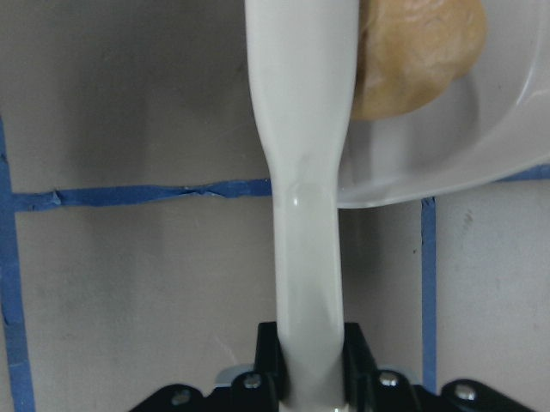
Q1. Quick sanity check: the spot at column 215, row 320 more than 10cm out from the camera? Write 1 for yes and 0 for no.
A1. 1

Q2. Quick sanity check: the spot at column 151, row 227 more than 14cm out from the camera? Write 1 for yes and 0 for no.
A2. 1

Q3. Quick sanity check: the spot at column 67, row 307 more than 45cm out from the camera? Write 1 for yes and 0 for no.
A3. 0

